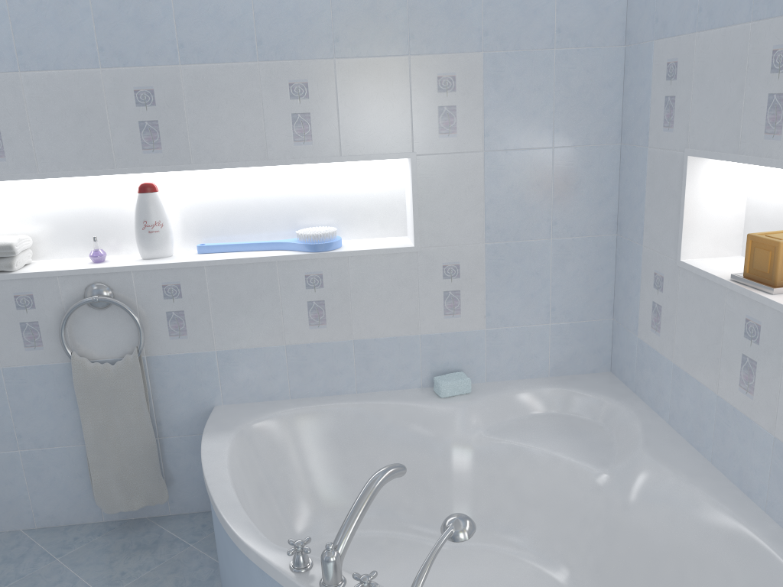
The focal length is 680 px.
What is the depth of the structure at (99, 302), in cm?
240.7
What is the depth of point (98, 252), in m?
2.42
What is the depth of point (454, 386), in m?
2.53
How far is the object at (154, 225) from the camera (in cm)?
245.5
